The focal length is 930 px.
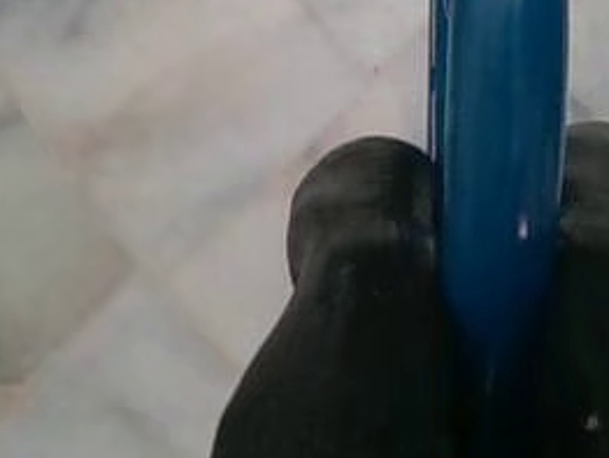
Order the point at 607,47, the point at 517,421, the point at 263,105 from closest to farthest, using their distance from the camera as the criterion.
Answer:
the point at 517,421
the point at 607,47
the point at 263,105

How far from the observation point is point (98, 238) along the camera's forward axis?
0.851 m

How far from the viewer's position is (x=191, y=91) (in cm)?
81.8

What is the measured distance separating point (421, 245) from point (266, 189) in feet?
2.358

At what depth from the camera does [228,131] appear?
2.638 ft

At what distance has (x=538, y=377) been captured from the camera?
0.214 feet

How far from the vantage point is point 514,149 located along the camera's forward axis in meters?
0.067

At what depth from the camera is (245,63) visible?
0.799m

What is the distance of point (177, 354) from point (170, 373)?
1.7cm

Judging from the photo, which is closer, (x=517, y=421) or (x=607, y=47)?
(x=517, y=421)

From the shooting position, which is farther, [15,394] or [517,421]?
[15,394]

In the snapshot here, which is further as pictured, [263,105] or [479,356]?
[263,105]

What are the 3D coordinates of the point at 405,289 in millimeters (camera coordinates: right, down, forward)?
(8, 4, 69)

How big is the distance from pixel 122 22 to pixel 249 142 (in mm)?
169

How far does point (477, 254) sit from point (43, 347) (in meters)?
0.847

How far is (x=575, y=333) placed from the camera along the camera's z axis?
6.3 centimetres

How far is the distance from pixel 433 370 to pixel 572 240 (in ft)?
0.057

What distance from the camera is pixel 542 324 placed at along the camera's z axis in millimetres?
68

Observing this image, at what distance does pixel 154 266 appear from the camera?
0.831 m

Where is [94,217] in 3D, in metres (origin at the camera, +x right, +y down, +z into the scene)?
(-0.183, -0.011, 0.853)

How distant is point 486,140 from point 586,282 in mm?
13

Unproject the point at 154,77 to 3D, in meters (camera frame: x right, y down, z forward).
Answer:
(-0.129, -0.133, 0.832)

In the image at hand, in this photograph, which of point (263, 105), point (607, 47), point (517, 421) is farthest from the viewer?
point (263, 105)
